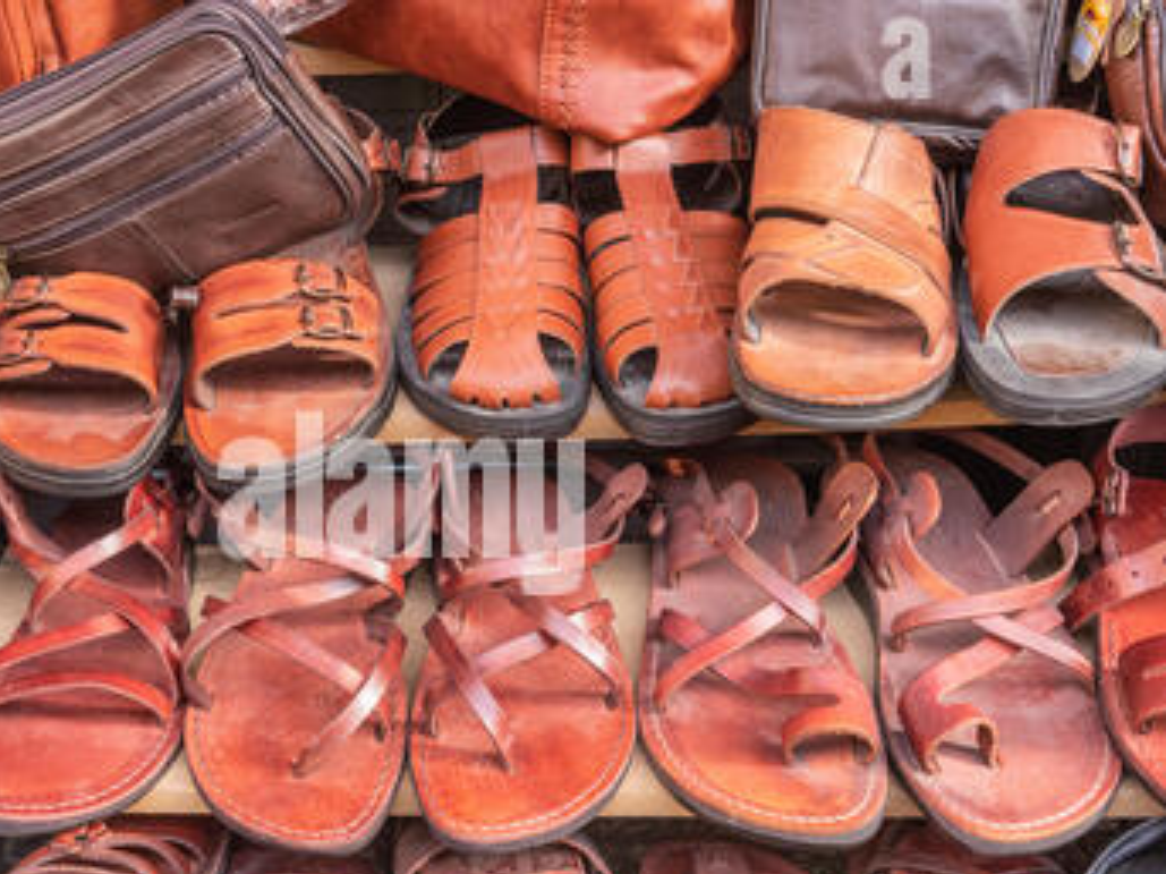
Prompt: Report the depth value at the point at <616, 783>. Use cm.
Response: 73.2

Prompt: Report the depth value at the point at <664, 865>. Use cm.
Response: 81.7

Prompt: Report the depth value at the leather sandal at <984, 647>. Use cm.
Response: 74.4

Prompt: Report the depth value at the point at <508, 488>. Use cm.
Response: 86.9

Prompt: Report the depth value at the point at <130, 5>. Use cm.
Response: 79.2

